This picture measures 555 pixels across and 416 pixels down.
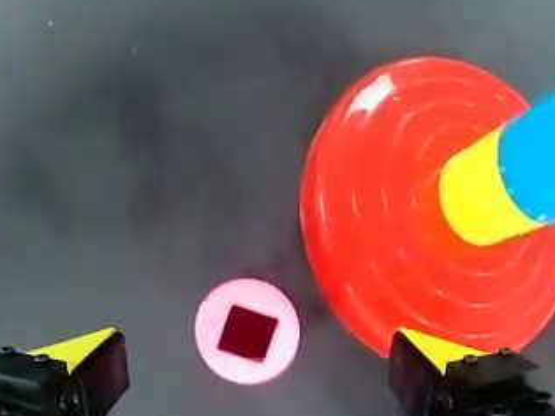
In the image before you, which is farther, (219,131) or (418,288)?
(219,131)

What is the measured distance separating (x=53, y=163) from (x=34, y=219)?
33mm

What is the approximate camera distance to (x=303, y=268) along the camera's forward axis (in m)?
0.18

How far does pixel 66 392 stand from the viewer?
6.5 cm

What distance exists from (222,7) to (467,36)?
169 mm

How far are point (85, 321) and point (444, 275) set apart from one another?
6.84 inches

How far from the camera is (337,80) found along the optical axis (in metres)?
0.20

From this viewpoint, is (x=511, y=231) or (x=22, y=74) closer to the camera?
(x=511, y=231)

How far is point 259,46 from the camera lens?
203 mm

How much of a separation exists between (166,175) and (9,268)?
0.10 meters

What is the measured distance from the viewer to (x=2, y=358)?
0.209ft

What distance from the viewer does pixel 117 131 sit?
0.608 ft

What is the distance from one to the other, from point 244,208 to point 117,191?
0.217 feet

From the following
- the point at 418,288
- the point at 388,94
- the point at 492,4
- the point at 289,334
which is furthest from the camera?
the point at 492,4

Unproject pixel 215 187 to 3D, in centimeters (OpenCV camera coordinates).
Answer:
(-3.0, -1.0, 18.2)

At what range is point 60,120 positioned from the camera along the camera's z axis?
0.605 ft

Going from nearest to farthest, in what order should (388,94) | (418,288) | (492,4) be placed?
(418,288), (388,94), (492,4)

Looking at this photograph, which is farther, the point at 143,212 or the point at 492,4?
the point at 492,4

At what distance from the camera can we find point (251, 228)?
7.05 inches

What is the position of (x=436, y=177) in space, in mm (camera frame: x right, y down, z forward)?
(76, -15, 167)

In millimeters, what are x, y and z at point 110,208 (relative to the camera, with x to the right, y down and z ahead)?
(-85, 1, 176)

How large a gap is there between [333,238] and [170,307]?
8.3 cm

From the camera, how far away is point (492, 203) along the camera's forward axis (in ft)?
0.43
